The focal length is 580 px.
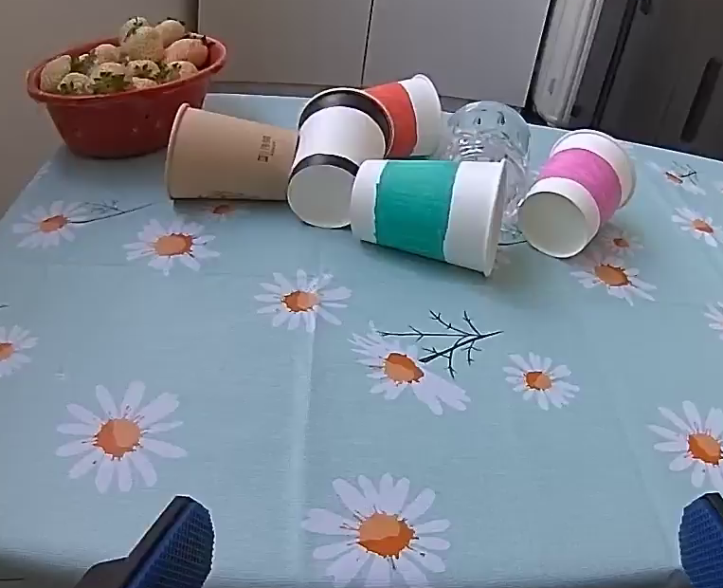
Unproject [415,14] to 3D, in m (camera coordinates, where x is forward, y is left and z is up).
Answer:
(1.548, -0.130, 0.804)

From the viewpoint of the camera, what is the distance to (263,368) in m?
0.303

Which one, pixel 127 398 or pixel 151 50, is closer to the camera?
pixel 127 398

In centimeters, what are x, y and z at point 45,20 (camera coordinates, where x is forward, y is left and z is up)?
(81.2, 54.9, 46.4)

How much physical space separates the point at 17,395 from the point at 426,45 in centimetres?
158.8

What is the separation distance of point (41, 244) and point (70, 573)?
0.248m

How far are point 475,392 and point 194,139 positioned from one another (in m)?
0.250

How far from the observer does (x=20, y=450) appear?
24.7 cm

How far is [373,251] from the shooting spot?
391mm

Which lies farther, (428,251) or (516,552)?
(428,251)

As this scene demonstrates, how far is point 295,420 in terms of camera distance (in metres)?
0.277

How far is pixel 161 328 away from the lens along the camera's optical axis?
321 millimetres

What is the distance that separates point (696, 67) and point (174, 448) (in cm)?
131.8

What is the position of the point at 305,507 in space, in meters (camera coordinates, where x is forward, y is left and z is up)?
(0.240, 0.026, -0.091)

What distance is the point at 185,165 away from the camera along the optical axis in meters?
0.387

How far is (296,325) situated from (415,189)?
0.360 ft

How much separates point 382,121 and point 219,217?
5.47 inches

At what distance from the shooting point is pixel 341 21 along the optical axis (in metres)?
1.567

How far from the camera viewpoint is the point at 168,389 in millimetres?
286

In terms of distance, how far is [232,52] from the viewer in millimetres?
1622

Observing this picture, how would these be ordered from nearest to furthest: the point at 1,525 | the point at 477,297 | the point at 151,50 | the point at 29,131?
the point at 1,525 → the point at 477,297 → the point at 151,50 → the point at 29,131

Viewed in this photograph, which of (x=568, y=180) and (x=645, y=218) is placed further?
(x=645, y=218)

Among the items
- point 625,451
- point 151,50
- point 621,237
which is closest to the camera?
point 625,451
